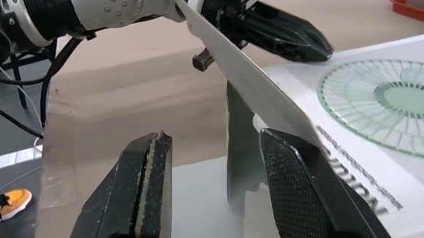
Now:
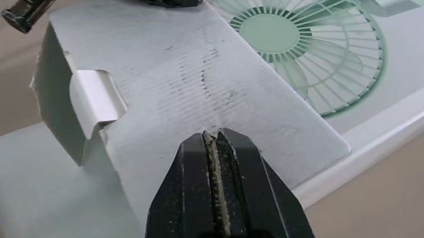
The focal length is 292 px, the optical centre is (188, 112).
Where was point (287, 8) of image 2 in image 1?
[423, 84]
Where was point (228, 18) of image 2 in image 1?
[370, 87]
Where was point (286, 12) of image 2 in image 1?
[423, 86]
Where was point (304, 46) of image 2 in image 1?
out of view
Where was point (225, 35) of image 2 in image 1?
[372, 97]
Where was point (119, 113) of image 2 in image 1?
hidden
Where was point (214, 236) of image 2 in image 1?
on the gripper
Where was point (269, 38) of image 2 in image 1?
[412, 102]
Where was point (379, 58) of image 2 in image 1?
out of view
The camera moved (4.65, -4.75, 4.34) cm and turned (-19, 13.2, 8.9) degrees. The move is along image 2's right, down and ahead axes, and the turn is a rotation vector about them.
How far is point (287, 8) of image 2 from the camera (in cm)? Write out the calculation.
Same point in image 1: (423, 84)
Lens distortion: small
Corrected for the turn = (423, 84) rotated by (19, -13.2, -8.9) degrees = (332, -40)
Disparity in y = -40 - 8 = -48 px
Pixels from centre = -40 - 112 = -152 px
Depth = (focal length · move down - pixels from centre · move ahead) / disparity = (292 · (-4.75) - (-152) · 4.34) / (-48) = (-1387 - (-659.68)) / (-48) = -727.32 / (-48) = 15.2 cm
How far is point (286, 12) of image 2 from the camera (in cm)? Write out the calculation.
Same point in image 1: (423, 86)
Lens distortion: small
Corrected for the turn = (423, 86) rotated by (19, -13.2, -8.9) degrees = (332, -38)
Disparity in y = -38 - 12 = -50 px
Pixels from centre = -38 - 112 = -150 px
Depth = (focal length · move down - pixels from centre · move ahead) / disparity = (292 · (-4.75) - (-150) · 4.34) / (-50) = (-1387 - (-651)) / (-50) = -736 / (-50) = 14.7 cm
